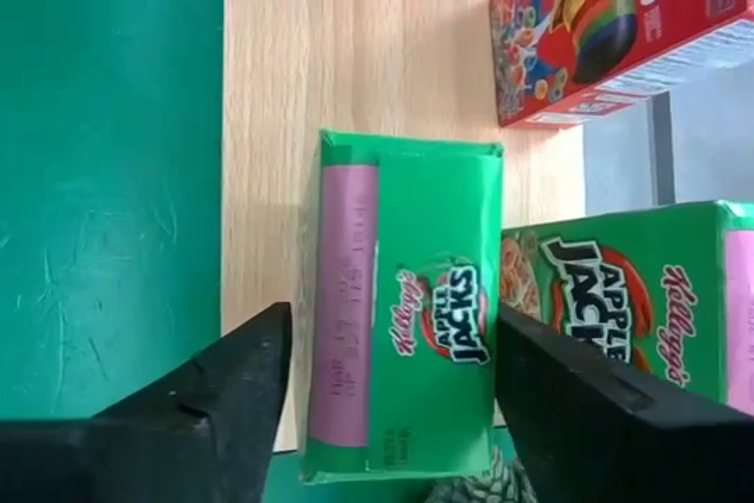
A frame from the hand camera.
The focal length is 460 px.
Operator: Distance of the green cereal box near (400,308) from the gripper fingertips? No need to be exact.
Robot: 3 centimeters
